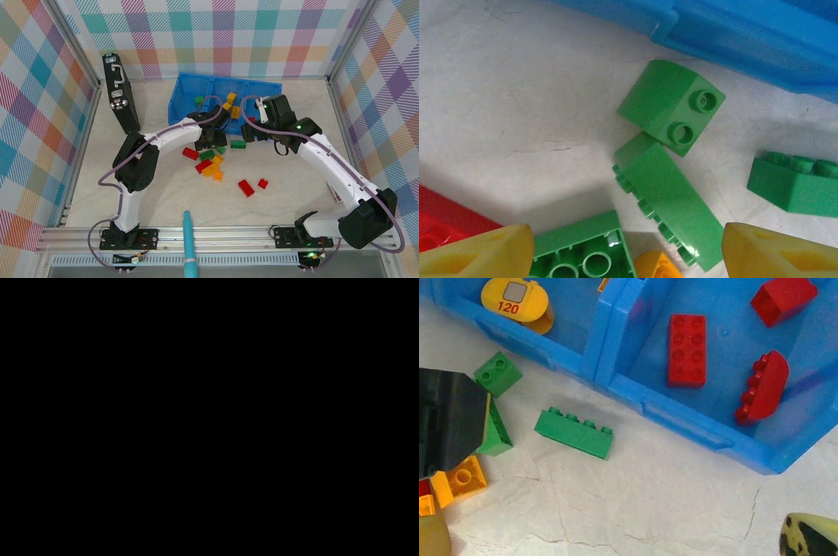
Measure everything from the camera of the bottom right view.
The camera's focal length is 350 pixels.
### How wide should I open the fingers to get around the long green brick at (574, 433) in inches?
0.9

### What would the long green brick at (574, 433) measure tip to tip in inches?
2.5

### Given the long green brick at (574, 433) and the containers at (628, 297), return the one farther from the camera.
long green brick

